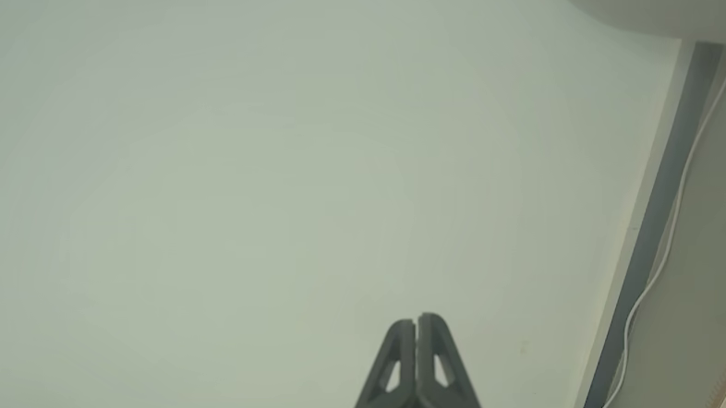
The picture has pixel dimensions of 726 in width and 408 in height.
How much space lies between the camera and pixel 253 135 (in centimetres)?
71.3

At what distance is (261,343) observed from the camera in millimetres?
836

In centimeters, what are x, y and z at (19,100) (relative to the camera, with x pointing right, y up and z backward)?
(-46.2, 13.7, -68.7)

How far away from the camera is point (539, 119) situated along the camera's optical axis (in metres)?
0.713

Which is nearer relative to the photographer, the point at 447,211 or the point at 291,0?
the point at 291,0

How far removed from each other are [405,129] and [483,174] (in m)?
0.144

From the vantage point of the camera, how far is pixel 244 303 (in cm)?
80.6

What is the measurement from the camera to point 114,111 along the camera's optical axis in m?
0.696

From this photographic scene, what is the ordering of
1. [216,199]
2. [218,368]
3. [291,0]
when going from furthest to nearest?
[218,368], [216,199], [291,0]

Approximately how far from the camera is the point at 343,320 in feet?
2.705

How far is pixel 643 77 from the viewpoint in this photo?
69.5 centimetres

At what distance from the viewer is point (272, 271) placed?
0.788 meters

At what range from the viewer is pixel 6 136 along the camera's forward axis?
0.702 meters

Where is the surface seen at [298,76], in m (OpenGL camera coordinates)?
(-0.087, 0.174, -0.687)

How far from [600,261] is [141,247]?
791mm

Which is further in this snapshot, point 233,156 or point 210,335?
point 210,335

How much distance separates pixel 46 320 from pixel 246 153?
0.468 metres

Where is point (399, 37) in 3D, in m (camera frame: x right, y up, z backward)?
(0.051, 0.226, -0.673)

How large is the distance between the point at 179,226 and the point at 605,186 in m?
0.701

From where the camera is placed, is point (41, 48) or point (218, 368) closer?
point (41, 48)

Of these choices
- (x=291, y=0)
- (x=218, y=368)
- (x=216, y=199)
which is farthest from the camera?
(x=218, y=368)

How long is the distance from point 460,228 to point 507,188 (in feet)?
0.331

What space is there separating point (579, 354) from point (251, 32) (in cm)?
82.0
